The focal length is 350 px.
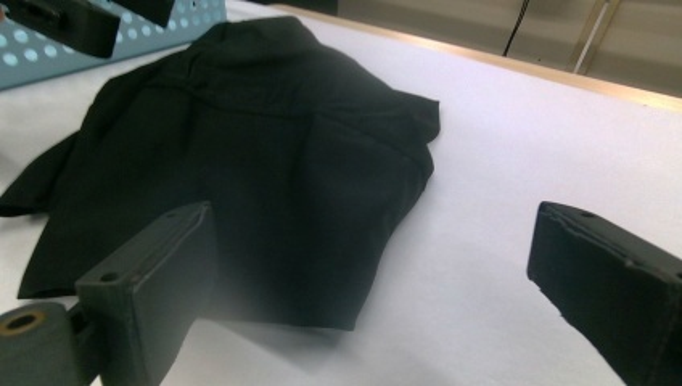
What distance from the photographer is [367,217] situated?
0.171 meters

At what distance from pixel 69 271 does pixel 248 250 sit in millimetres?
76

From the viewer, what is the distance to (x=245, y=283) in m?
0.152

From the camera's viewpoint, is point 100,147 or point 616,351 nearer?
point 616,351

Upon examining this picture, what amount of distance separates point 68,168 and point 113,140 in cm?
2.9

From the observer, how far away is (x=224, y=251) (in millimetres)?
162

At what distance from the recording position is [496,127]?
27.0 cm

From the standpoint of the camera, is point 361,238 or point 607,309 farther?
point 361,238

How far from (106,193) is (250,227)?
0.260 ft

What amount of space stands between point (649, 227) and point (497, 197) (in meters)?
0.079

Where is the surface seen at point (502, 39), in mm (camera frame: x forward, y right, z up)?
(1315, 614, 580)

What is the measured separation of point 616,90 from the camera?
36.7 centimetres

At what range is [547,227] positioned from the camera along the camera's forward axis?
0.085 meters

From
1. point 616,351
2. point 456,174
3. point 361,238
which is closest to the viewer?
point 616,351

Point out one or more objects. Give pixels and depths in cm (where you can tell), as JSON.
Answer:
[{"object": "basket", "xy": [49, 61], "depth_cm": 31.5}, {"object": "garment", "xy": [242, 161]}, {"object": "bare table", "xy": [497, 176], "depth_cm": 22.3}]

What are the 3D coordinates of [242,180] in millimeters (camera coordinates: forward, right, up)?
(186, -52, 6)

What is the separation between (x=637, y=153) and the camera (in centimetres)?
24.6

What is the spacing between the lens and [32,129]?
0.255 meters
